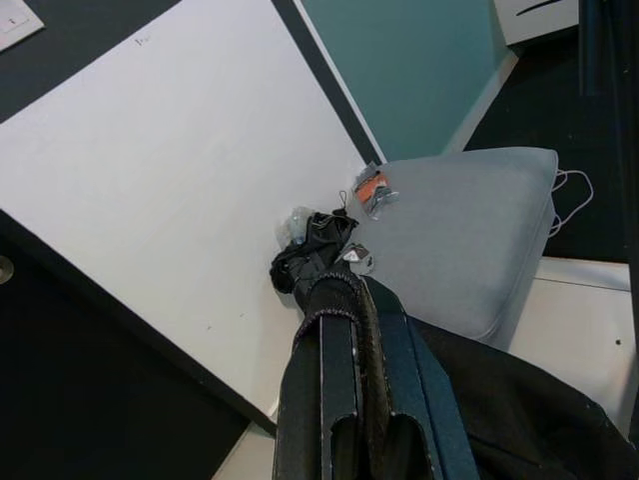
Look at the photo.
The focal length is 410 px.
Input: Please determine whether the spot at (387,203) is closer to the camera than the spot at (120,253).
(1) No
(2) Yes
Output: 1
Input: Which one is closer to the lens, the spot at (206,206) or the spot at (26,62), in this image?
(1) the spot at (206,206)
(2) the spot at (26,62)
Output: 2
Input: I want to know how far the spot at (406,245) is from the camera.
(1) 176.0 centimeters
(2) 93.1 centimeters
Output: 2
Input: From this vantage point, how far off is the spot at (190,327)?
(1) 770.8 centimeters
(2) 96.8 centimeters
(3) 386.0 centimeters
(4) 193.3 centimeters
Output: 2
Input: Depth of the spot at (451,212) from the viewer?
(1) 11.6 centimeters
(2) 46.5 centimeters
(3) 93.1 centimeters
(4) 23.2 centimeters
Output: 3
